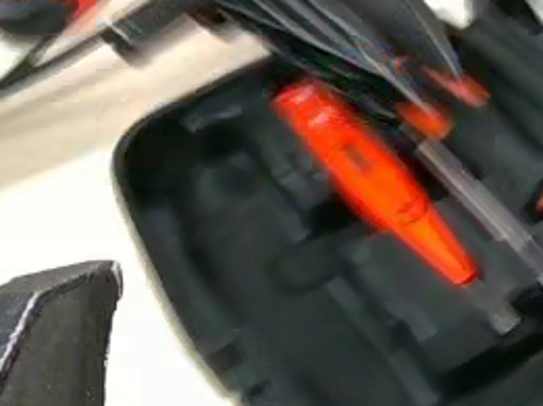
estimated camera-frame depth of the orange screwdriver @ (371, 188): 26.1 centimeters
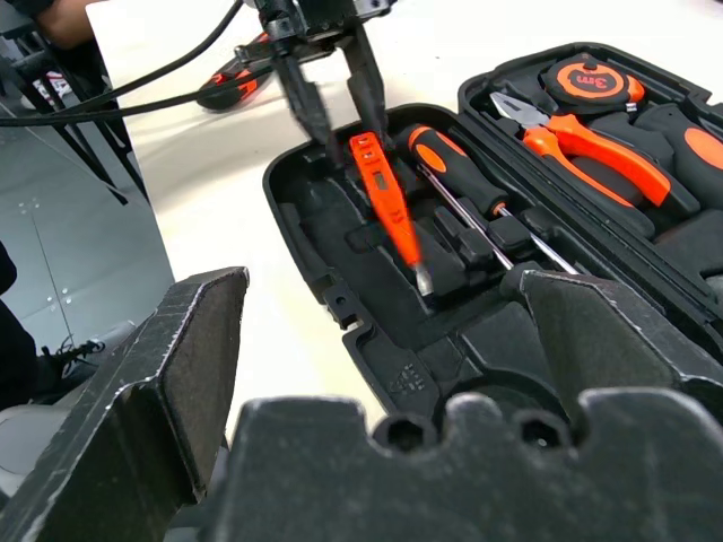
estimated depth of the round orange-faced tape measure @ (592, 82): 31.0 centimeters
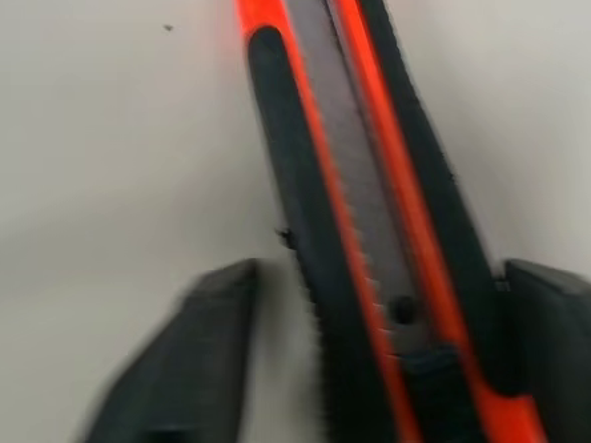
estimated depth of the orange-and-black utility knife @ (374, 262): 9.4 centimeters
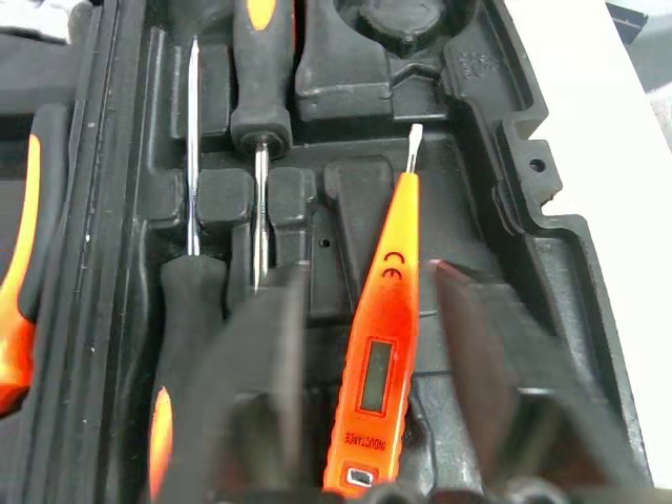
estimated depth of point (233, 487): 6.4 centimeters
